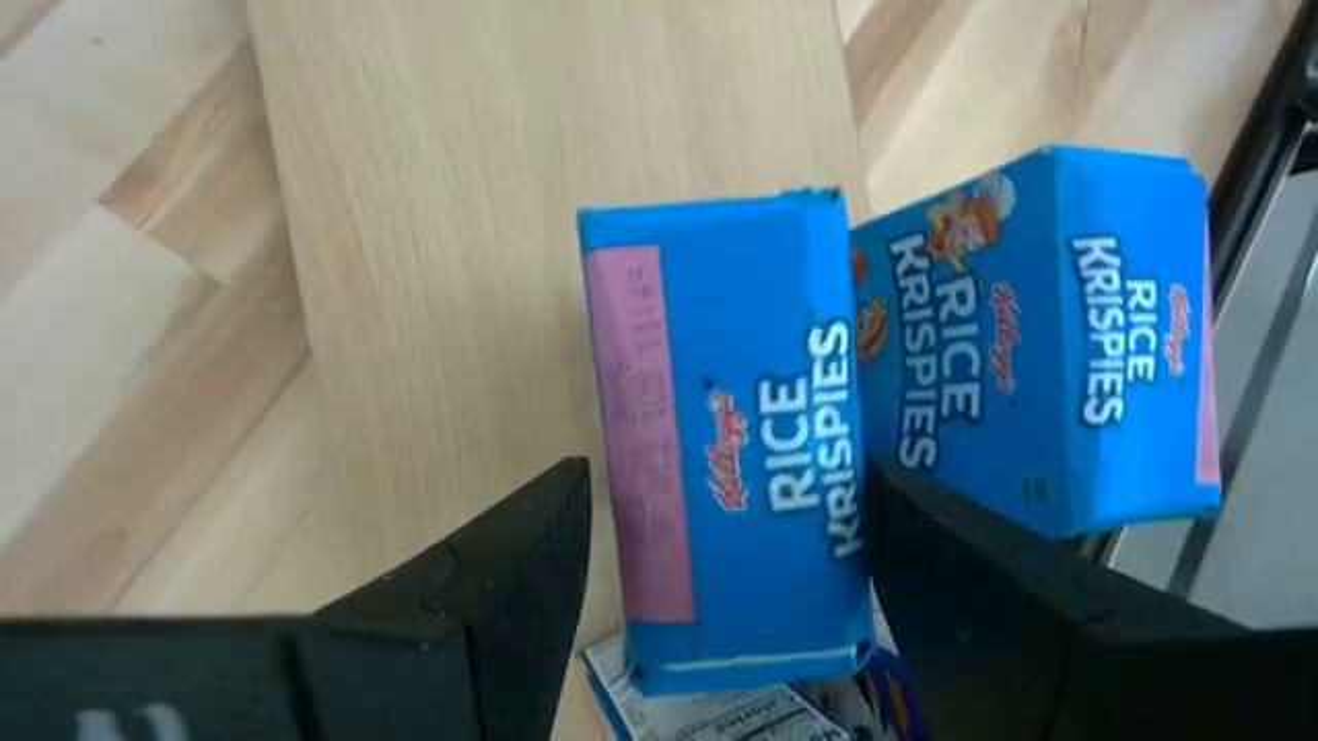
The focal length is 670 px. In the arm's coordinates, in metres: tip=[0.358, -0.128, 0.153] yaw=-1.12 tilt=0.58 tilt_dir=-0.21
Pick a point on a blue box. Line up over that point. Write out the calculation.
Blue box: at (725, 433)
Going straight down, the gripper lands at: (729, 485)
Gap right in the picture ≈ -0.007 m
Gap up in the picture ≈ 0.008 m
Picture right, in the arm's axes = (cos(yaw), sin(yaw)) = (cos(-1.12), sin(-1.12)) = (0.436, -0.900)
Picture up, in the arm's axes = (-sin(yaw), cos(yaw)) = (0.900, 0.436)
Move = gap right * picture right + gap up * picture up = -0.007 * (0.436, -0.900) + 0.008 * (0.900, 0.436) = (0.004, 0.010) m
New position = tip + move = (0.358, -0.128) + (0.004, 0.010) = (0.362, -0.118) m
Distance to move = sqrt(0.004^2 + 0.010^2) = 0.011 m
Already lined up (within 0.02 m)? 0.011 < 0.02, so yes
